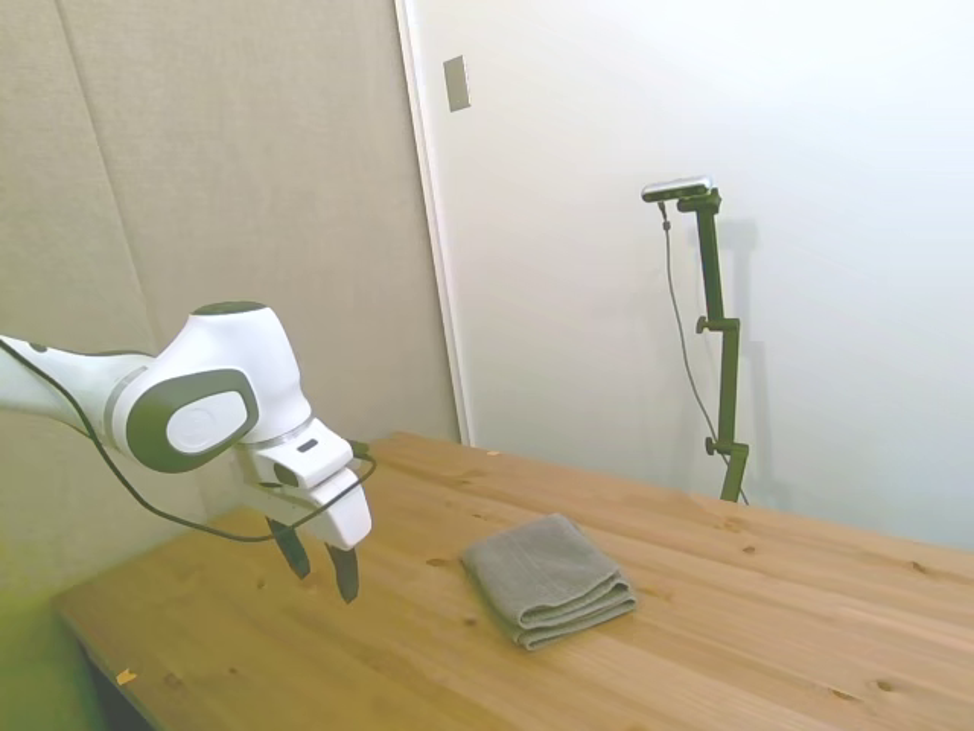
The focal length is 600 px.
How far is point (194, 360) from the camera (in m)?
0.534
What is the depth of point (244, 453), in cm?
60.4
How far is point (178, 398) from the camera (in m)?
0.506
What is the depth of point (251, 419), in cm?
55.5
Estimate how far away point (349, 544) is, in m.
0.606
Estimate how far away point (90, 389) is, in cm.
55.9
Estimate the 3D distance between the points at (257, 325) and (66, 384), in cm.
17.6
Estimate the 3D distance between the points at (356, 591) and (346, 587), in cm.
2.3
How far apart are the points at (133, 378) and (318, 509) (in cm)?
21.3
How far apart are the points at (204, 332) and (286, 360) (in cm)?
7.9
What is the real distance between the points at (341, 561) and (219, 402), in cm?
23.1
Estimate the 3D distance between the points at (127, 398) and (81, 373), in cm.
7.9
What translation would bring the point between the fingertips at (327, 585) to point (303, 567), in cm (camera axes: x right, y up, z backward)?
-3.5, 1.6, -1.8
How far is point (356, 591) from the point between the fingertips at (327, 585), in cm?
4.9
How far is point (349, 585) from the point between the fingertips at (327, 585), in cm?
5.6
